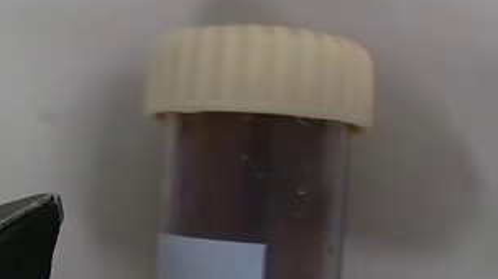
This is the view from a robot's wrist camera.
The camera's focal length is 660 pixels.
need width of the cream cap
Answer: 12 millimetres
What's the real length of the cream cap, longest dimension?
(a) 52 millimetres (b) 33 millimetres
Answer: b
